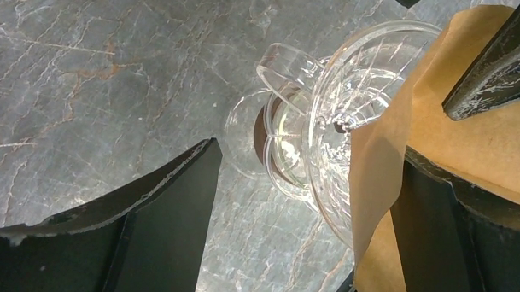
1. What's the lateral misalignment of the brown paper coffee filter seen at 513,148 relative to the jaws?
Right 9.3 centimetres.
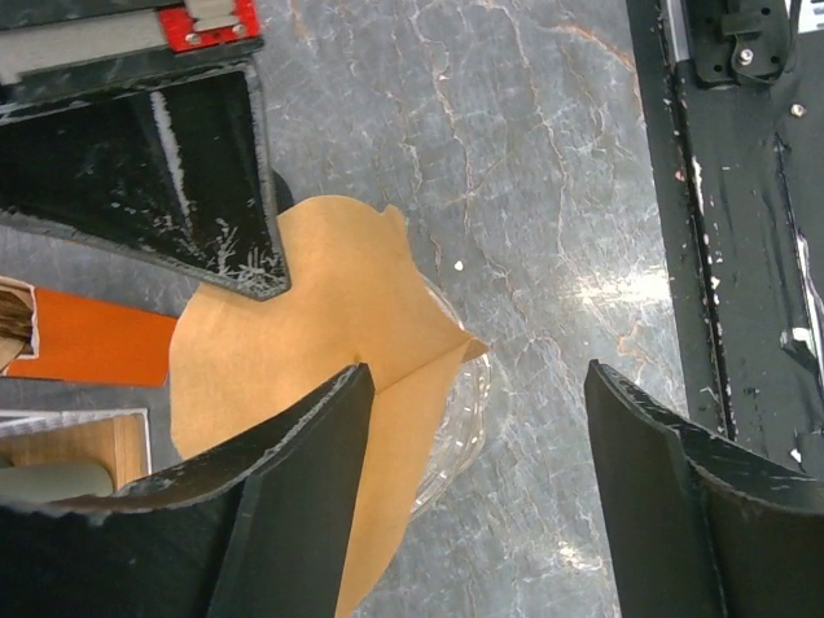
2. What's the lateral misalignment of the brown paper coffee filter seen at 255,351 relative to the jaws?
Left 7.4 centimetres.
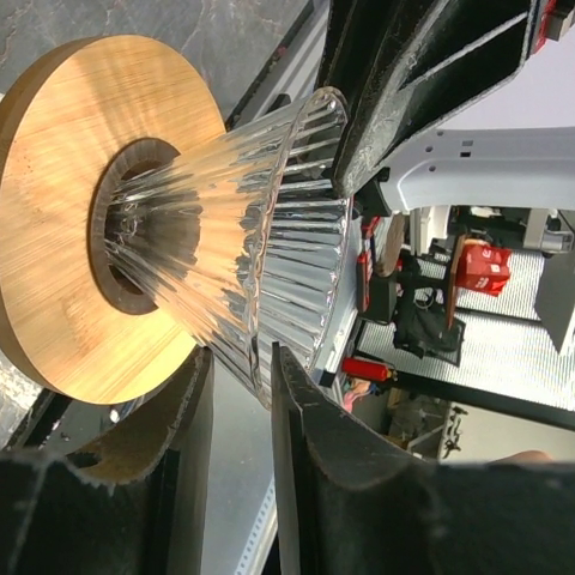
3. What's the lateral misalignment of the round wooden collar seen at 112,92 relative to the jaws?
Left 3.6 centimetres.
